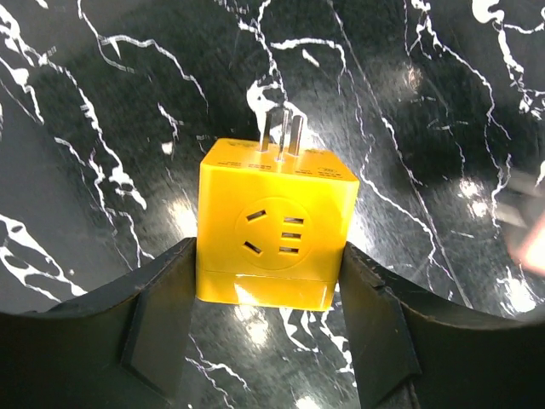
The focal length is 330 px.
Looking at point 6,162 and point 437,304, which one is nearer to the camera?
point 437,304

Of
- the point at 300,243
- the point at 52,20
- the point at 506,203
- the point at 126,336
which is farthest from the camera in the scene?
the point at 506,203

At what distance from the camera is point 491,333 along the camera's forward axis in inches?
1.87

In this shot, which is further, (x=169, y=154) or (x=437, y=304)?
(x=169, y=154)

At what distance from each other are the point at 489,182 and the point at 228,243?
16.1cm

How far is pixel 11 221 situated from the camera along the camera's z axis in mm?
184

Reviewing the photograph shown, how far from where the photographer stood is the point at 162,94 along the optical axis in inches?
6.93

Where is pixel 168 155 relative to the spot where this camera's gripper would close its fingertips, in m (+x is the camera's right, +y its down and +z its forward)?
(-0.056, -0.048, 0.033)

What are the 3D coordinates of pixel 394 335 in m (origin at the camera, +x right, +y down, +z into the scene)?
(0.030, 0.032, 0.083)

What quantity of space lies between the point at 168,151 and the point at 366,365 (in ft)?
0.464

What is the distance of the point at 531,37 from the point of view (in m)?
0.181

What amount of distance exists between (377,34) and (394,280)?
0.457ft

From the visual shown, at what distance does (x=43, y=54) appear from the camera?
170 millimetres

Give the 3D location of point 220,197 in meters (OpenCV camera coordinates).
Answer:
(-0.019, -0.004, 0.122)

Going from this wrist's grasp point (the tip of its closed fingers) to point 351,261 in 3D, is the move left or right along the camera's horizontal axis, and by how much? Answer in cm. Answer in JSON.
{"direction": "right", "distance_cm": 3.1}

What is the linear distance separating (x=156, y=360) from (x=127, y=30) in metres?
0.161

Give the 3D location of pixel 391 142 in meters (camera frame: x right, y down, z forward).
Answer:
(0.066, -0.037, 0.187)

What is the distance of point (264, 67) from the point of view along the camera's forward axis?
17.6cm

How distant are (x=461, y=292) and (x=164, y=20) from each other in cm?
23.2

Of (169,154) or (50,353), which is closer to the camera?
(50,353)

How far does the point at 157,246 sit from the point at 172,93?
8.6 cm

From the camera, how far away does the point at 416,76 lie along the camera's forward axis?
0.181 m

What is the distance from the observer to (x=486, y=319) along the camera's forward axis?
0.069m

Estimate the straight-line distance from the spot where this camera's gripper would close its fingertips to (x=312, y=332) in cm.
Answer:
8.5

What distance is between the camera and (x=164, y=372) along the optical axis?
10.1cm

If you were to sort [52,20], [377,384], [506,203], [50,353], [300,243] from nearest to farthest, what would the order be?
1. [50,353]
2. [377,384]
3. [300,243]
4. [52,20]
5. [506,203]

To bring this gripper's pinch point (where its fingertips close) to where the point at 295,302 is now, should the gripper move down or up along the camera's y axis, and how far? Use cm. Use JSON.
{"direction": "down", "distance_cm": 2.0}
